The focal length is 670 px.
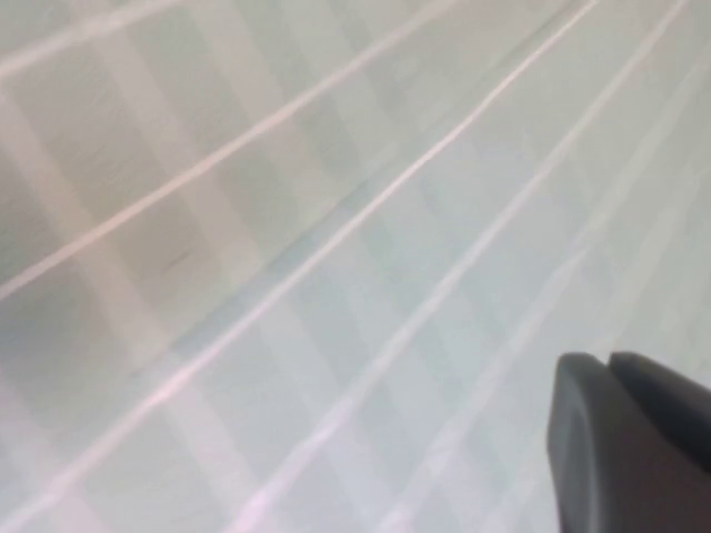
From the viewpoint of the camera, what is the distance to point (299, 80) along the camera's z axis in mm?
251

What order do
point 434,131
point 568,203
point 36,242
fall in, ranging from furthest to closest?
point 568,203
point 434,131
point 36,242

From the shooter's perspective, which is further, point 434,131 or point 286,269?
point 434,131

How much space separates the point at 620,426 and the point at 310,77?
20.1cm

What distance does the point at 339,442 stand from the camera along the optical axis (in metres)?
0.238

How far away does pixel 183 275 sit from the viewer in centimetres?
20.7

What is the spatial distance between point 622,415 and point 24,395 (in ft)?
0.470

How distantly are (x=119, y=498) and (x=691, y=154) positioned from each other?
475mm

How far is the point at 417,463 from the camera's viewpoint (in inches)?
10.33

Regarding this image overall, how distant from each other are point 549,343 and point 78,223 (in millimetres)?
237

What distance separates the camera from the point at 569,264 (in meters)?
0.364

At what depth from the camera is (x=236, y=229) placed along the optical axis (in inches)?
8.76

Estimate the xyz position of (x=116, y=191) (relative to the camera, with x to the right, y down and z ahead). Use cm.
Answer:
(-6.7, -2.4, 19.7)

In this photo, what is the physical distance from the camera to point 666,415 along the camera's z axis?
0.093m

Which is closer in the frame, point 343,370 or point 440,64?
point 343,370

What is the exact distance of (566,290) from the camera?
35.7 centimetres

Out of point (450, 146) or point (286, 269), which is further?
point (450, 146)

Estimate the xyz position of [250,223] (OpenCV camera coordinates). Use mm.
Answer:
(-32, -17, 227)

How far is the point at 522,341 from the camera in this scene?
0.324m

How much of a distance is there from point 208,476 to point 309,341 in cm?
5.8

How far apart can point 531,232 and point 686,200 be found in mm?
207

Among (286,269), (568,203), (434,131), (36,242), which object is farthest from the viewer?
(568,203)

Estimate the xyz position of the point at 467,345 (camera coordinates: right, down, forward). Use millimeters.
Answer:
(53, 32, 295)
